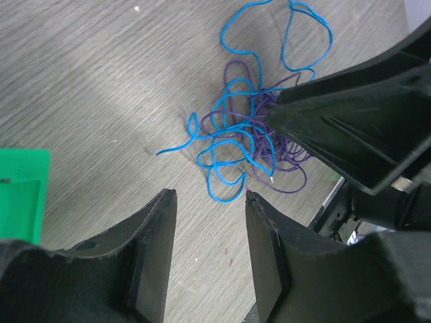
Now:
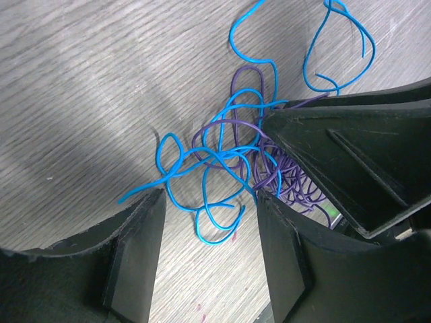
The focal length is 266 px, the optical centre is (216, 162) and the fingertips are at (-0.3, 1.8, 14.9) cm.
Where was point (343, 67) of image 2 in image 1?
[316, 52]
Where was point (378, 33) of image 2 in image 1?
[344, 22]
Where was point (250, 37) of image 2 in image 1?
[236, 37]
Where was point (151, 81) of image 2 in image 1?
[171, 73]
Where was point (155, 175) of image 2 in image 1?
[181, 139]
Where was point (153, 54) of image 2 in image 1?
[171, 56]
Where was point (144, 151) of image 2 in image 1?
[172, 121]
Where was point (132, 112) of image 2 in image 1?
[162, 94]
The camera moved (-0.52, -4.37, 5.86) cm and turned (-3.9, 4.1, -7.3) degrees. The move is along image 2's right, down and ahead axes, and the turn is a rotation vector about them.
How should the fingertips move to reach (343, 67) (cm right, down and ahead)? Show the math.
In image 1: (316, 52)
Lens distortion: small
With the camera's turn undone = (316, 52) rotated by (3.9, -4.1, 7.3) degrees = (312, 46)
Shift in x = 312 - 343 = -31 px
Pixels from centre = 312 - 216 = 96 px
Depth = (focal length * move right - pixels from centre * move ahead) / shift = (266 * (-0.52) - 96 * 5.86) / (-31) = (-138.32 - 562.56) / (-31) = -700.88 / (-31) = 22.6 cm
Right of the camera: about 10.9 cm
Down from the camera: about -8.2 cm
Offset = (right, down, depth) - fingertips = (10.9, -8.2, 22.6) - (-0.3, 1.8, 14.9) = (11.2, -10.0, 7.7) cm
Would the fingertips close on that exact spot? no
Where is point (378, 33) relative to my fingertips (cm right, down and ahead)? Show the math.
In image 1: (344, 22)
Lens distortion: small
With the camera's turn undone = (344, 22) rotated by (3.9, -4.1, 7.3) degrees = (343, 20)
Shift in x = 343 - 378 = -35 px
Pixels from centre = 343 - 216 = 127 px
Depth = (focal length * move right - pixels from centre * move ahead) / shift = (266 * (-0.52) - 127 * 5.86) / (-35) = (-138.32 - 744.22) / (-35) = -882.54 / (-35) = 25.2 cm
Right of the camera: about 15.7 cm
Down from the camera: about -12.5 cm
Offset = (right, down, depth) - fingertips = (15.7, -12.5, 25.2) - (-0.3, 1.8, 14.9) = (16.0, -14.3, 10.3) cm
Would the fingertips close on that exact spot? no
